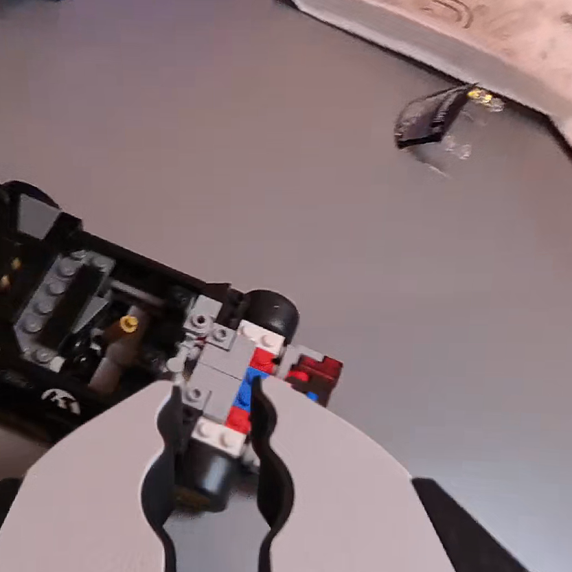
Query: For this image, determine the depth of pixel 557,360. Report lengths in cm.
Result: 25.3cm
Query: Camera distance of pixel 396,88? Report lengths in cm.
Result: 32.7cm
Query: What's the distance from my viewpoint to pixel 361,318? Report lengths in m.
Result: 0.239m
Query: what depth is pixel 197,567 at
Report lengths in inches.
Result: 6.5in
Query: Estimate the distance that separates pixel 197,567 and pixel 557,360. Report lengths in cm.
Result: 17.8cm
